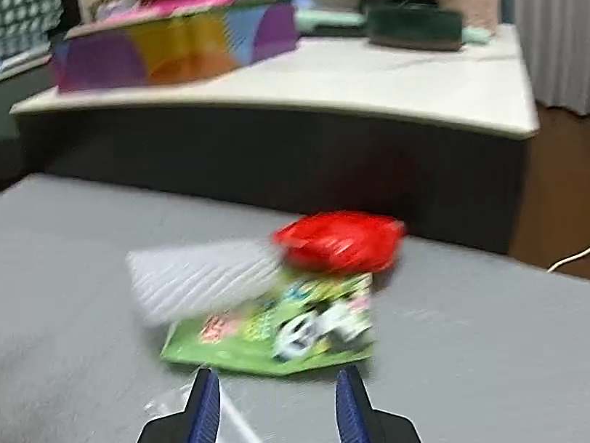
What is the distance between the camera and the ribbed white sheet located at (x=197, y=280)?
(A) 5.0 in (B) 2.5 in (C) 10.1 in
C
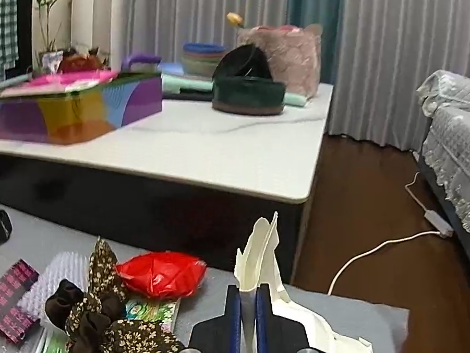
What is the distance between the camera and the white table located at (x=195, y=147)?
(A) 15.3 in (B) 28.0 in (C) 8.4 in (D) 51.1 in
A
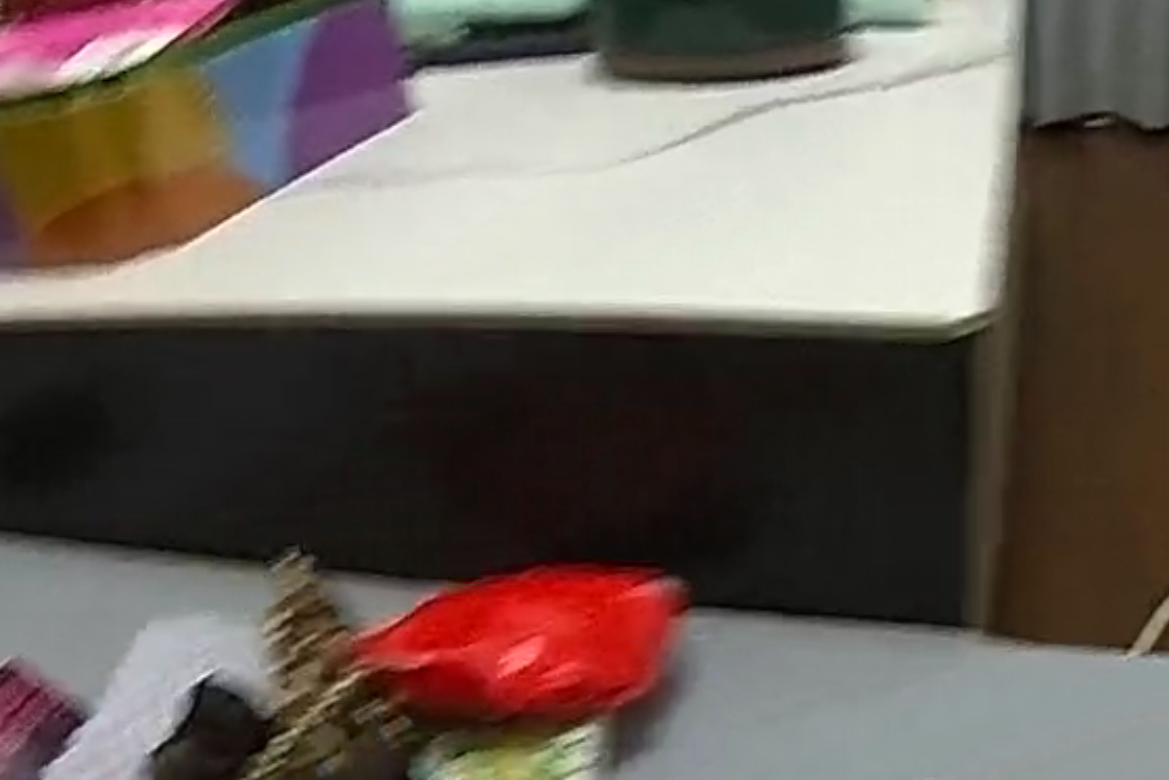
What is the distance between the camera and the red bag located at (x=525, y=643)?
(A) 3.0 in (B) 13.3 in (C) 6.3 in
B
